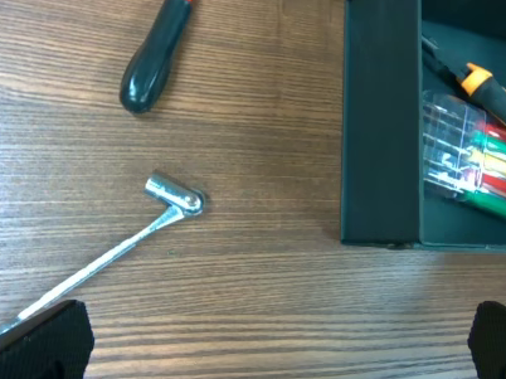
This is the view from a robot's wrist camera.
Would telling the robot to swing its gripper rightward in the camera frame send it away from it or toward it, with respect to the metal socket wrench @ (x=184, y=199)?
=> Away from it.
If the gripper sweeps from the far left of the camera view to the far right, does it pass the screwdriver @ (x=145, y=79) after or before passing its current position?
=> Before.
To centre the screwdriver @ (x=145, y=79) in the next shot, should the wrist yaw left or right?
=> Left.
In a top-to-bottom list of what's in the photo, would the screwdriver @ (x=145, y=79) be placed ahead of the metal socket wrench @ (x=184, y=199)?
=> Yes.
